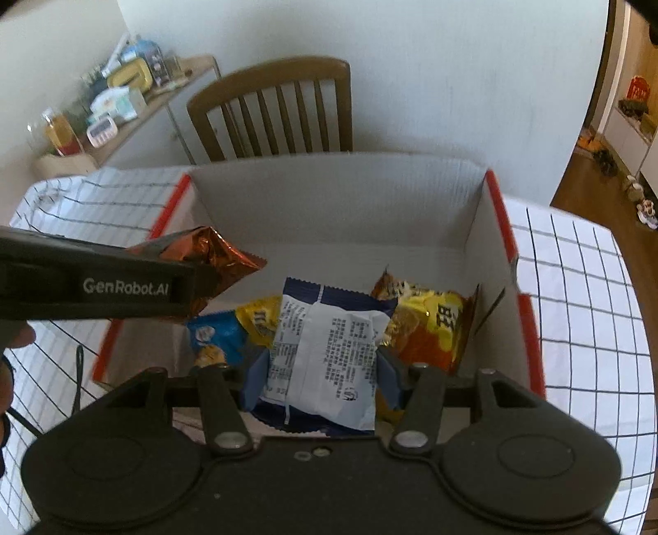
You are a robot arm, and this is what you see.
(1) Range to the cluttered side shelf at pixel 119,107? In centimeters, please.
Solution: 57.1
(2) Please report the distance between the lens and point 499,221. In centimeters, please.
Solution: 19.3
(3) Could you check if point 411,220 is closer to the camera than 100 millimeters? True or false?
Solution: false
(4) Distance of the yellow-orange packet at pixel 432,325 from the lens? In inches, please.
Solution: 7.7
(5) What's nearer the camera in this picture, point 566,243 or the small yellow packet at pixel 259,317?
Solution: small yellow packet at pixel 259,317
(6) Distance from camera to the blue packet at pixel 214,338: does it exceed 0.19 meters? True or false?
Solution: true
